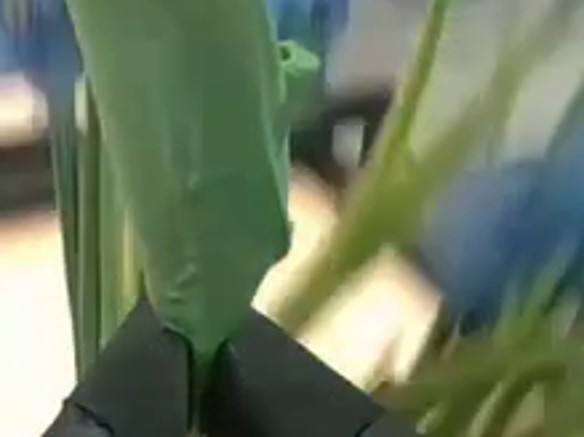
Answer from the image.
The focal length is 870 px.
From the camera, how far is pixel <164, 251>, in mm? 91 millimetres
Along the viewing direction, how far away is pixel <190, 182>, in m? 0.089 metres
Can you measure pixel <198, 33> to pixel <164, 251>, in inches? 0.9 inches
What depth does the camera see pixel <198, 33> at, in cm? 8.3 centimetres
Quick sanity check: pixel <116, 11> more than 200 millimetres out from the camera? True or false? false
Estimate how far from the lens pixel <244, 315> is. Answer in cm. 9.6 centimetres
